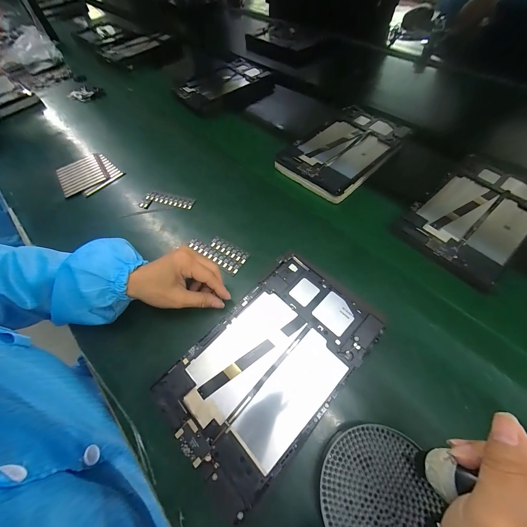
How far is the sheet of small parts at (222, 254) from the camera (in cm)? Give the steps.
Edges: (191, 239), (238, 271)
Actual size ~ 8.9 cm
Size in the image = sqrt((238 - 191)**2 + (271 - 239)**2) = 57 px
Focal length ~ 230 px
Depth = focal length * actual size / size in the image = 230 * 8.9 / 57 = 35.9 cm
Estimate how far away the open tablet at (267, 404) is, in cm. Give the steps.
Edges: (337, 285), (194, 466)
Actual size ~ 26.6 cm
Size in the image = sqrt((337 - 194)**2 + (466 - 285)**2) = 231 px
Depth = focal length * actual size / size in the image = 230 * 26.6 / 231 = 26.5 cm
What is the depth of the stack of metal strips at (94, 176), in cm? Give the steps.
Edges: (64, 196), (121, 171)
Actual size ~ 12.8 cm
Size in the image = sqrt((121 - 64)**2 + (196 - 171)**2) = 62 px
Depth = focal length * actual size / size in the image = 230 * 12.8 / 62 = 47.5 cm
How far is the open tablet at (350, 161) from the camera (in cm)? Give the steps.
Edges: (274, 167), (410, 130)
Actual size ~ 28.0 cm
Size in the image = sqrt((410 - 274)**2 + (167 - 130)**2) = 141 px
Depth = focal length * actual size / size in the image = 230 * 28.0 / 141 = 45.7 cm
